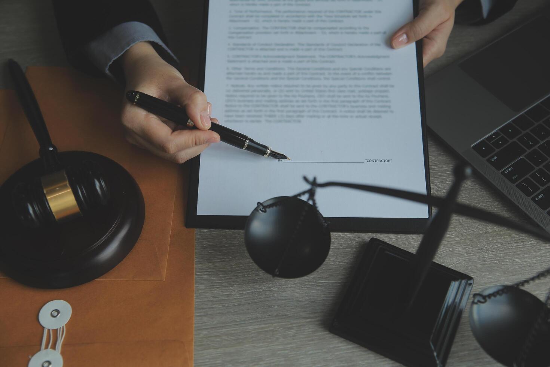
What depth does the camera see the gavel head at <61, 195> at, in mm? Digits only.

417

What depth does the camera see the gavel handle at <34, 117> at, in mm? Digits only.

488

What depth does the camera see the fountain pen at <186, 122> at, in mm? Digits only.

468

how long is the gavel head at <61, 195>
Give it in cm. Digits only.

7.4

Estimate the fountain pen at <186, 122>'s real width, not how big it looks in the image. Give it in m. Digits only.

0.015

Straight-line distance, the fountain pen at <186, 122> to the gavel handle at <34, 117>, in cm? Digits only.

14.4

